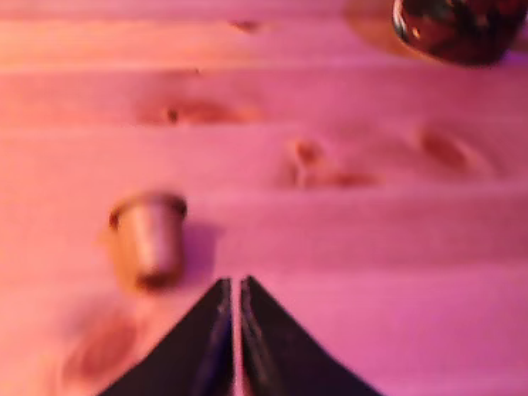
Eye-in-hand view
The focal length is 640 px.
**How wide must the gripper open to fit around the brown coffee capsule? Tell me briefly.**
The brown coffee capsule: about 1.0 in.

